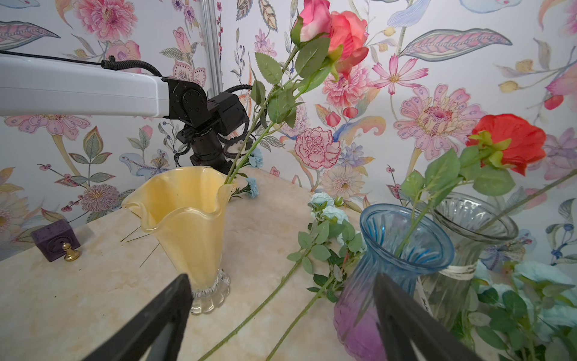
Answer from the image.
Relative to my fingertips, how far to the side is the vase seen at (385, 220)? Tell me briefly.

That's 5.6 in to the right.

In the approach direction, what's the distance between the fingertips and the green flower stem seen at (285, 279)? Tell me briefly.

It's 8.9 in.

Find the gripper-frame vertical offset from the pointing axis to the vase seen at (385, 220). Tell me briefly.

Go 3.6 in down.

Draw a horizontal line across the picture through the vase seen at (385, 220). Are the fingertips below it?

Yes.

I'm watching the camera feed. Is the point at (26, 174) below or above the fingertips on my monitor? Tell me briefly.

The point at (26, 174) appears above the fingertips in the image.

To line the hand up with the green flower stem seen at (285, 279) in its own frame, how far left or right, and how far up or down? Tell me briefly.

Move 0.2 in to the right and 11.4 in down.

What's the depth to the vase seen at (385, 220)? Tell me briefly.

Roughly 11.1 in from the viewpoint.

